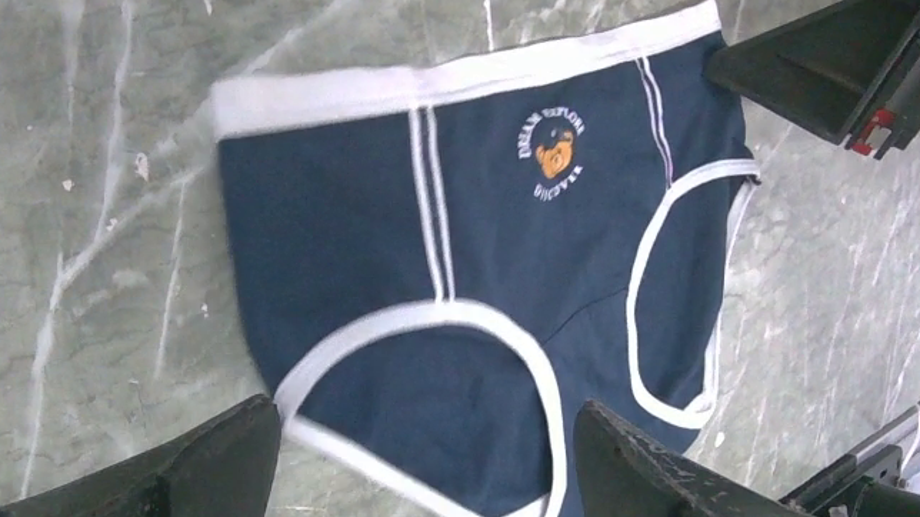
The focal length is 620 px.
The lateral offset of the underwear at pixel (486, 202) from the gripper fingertips is 2.0 cm to the right.
Counting only the direction the gripper points, the underwear is ahead of the jaw tips by 12.0 cm.
